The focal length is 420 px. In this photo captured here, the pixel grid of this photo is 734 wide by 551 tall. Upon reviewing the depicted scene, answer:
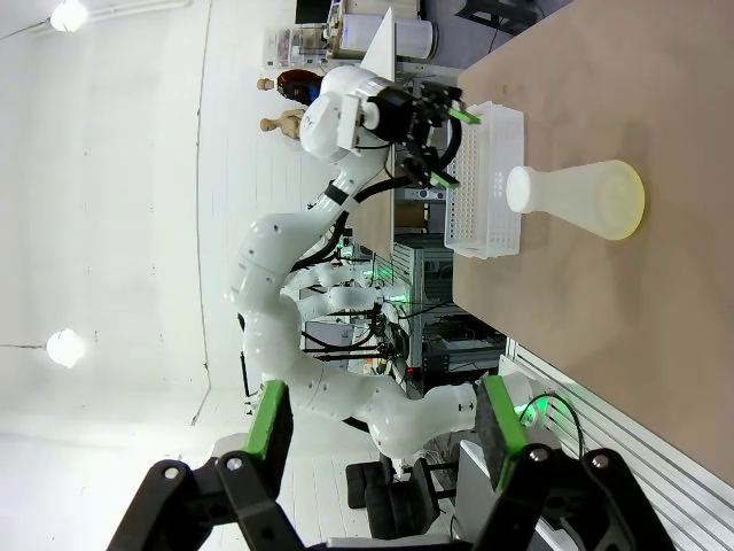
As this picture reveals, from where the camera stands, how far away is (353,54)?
3.399 metres

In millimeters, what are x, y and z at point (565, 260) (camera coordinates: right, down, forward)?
(309, -34, 602)

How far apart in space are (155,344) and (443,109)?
517.0cm

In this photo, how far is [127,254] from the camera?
4.528 meters

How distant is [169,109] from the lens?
4.374 meters

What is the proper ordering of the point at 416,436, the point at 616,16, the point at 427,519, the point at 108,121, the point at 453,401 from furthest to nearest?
the point at 108,121
the point at 427,519
the point at 453,401
the point at 416,436
the point at 616,16

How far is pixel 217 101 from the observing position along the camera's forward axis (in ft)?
14.683

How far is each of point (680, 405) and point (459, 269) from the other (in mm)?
695

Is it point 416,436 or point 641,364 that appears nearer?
point 641,364

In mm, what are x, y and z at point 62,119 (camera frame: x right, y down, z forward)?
(-3970, -2092, 4050)

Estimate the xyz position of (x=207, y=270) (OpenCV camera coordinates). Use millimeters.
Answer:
(-1953, -135, 4764)

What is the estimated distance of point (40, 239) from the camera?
421.0 centimetres

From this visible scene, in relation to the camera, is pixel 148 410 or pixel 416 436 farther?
pixel 148 410

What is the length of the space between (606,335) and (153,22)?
19.140ft

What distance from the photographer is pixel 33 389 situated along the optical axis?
413.9cm

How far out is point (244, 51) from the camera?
441.9cm

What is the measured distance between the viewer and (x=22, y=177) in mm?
4007

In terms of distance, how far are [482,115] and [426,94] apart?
0.857ft

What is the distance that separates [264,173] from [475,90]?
13.813ft

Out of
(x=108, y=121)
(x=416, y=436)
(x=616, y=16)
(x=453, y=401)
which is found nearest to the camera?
(x=616, y=16)

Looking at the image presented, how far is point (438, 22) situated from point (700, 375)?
393.2cm

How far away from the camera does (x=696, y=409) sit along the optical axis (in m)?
0.340

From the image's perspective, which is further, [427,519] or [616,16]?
[427,519]
